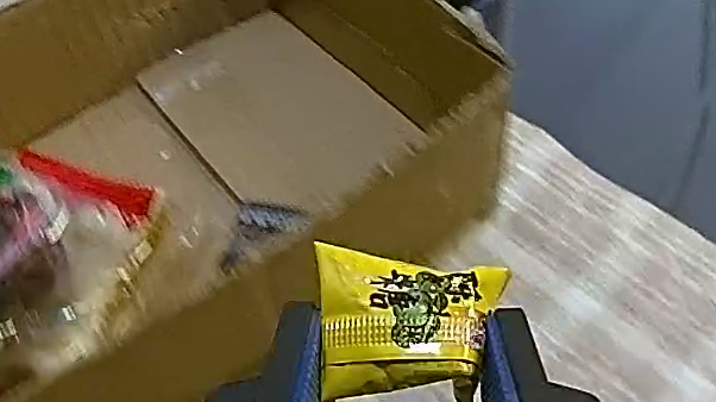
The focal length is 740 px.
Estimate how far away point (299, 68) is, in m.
0.32
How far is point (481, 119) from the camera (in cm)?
22.2
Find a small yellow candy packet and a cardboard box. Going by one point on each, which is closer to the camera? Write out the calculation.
Small yellow candy packet: pixel (400, 322), depth ≈ 11.2 cm
Cardboard box: pixel (136, 70), depth ≈ 32.1 cm
Comparison: 11.2 < 32.1
Closer to the camera: small yellow candy packet
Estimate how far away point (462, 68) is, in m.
0.25
